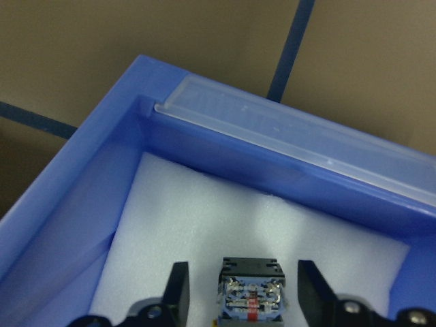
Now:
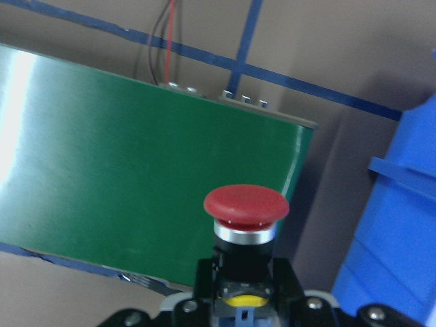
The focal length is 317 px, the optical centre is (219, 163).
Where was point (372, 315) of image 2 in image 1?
on the gripper
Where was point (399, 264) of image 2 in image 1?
out of view
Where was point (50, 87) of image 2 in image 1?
out of view
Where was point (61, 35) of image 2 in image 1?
out of view
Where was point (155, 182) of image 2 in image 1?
out of view
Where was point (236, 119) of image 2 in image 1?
out of view
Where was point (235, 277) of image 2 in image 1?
moved
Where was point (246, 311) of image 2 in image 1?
moved
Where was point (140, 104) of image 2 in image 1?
out of view
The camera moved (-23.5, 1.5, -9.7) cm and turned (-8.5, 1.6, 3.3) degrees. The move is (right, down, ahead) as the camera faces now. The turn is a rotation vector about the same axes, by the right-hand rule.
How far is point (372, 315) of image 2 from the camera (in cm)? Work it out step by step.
Match in image 1: it moves with the camera, so can't triangulate
Estimated depth ≈ 10.3 cm
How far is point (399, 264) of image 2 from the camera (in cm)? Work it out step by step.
Match in image 1: out of view, so can't triangulate
Estimated depth ≈ 25.1 cm
